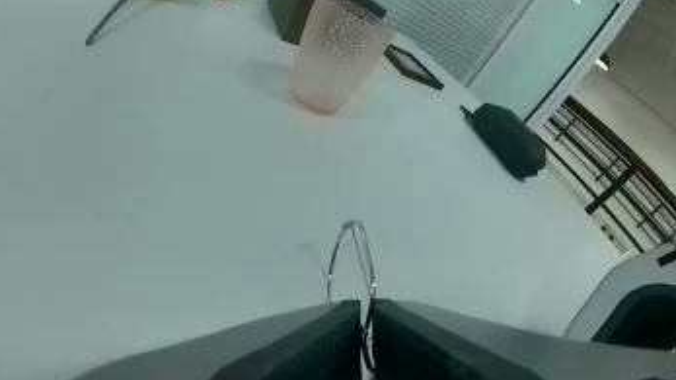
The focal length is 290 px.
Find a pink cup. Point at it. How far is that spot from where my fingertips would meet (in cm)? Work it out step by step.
Where the fingertips would meet: pixel (385, 296), depth ≈ 11.0 cm
Pink cup: pixel (347, 39), depth ≈ 22.4 cm
Ahead = object depth - fingertip depth = 22.4 - 11.0 = 11.4 cm
Right of the fingertips ≈ -2.2 cm
Down from the fingertips ≈ -15.1 cm
Total distance = √(ahead² + right² + down²) = √(11.4² + (-2.2)² + (-15.1)²) = 19.0 cm
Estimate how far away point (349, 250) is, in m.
0.17
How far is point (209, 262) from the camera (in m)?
0.12
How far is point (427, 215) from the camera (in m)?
0.24
